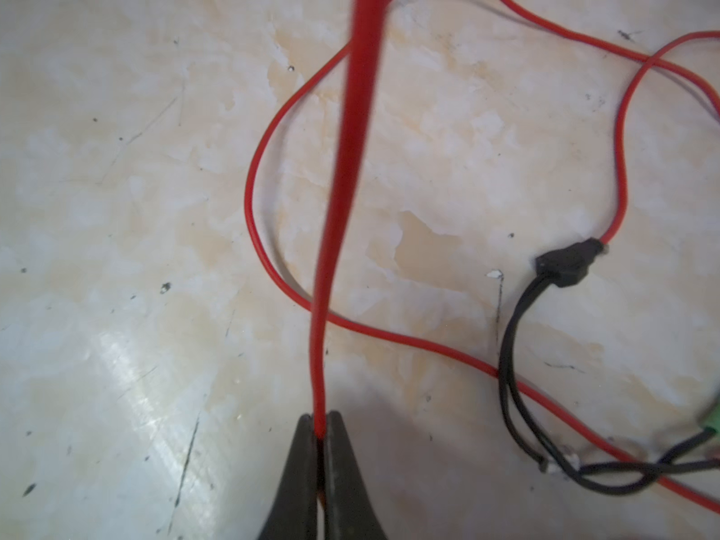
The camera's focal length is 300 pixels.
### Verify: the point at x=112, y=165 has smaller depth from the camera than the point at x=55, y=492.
no

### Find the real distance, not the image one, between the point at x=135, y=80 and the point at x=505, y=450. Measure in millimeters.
234 millimeters

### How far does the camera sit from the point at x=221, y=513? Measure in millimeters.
105 millimeters

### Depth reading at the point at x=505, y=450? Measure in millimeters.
128 millimeters

